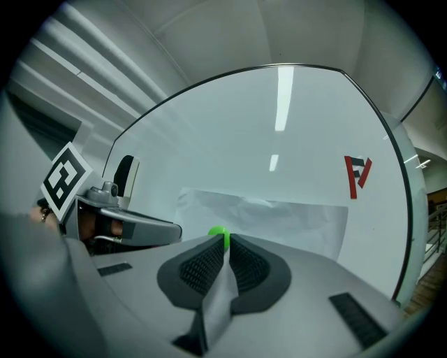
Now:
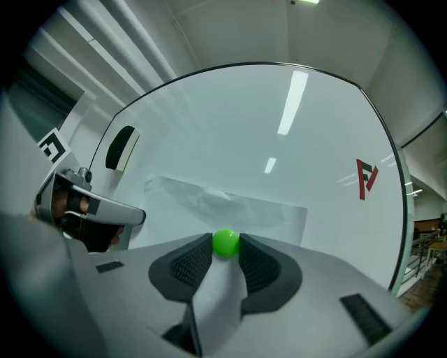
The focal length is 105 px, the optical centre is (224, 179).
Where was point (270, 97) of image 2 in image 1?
[259, 101]
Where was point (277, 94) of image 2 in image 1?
[266, 97]
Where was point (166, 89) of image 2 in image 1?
[160, 110]
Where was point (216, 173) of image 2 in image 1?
[216, 188]
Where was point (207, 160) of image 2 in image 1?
[206, 177]
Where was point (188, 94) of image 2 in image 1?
[181, 111]
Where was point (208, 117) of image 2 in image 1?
[202, 133]
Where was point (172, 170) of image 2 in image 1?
[176, 189]
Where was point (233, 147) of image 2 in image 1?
[229, 161]
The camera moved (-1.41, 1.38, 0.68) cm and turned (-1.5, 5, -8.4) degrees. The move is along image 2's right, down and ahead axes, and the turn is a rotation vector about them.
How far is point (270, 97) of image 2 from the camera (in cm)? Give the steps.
Same point in image 1: (259, 101)
Lens distortion: too large to triangulate
Depth by eye: about 14.9 cm
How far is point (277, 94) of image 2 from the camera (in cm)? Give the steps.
Same point in image 1: (266, 97)
Lens distortion: too large to triangulate
Depth by eye: about 14.8 cm
